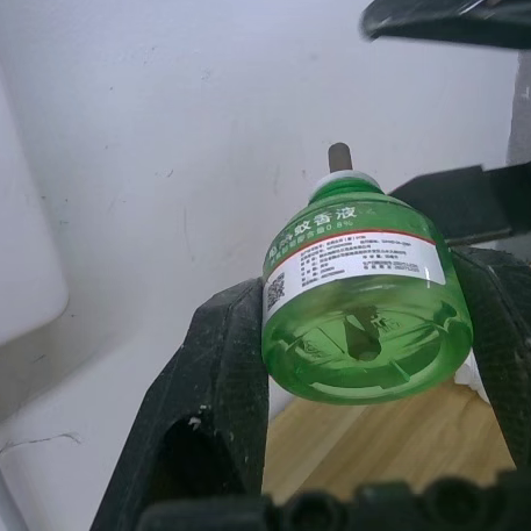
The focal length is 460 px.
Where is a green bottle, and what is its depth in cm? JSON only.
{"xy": [366, 324], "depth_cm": 8.3}
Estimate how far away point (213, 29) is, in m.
0.231
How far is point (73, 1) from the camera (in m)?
0.177
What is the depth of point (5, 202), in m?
0.137
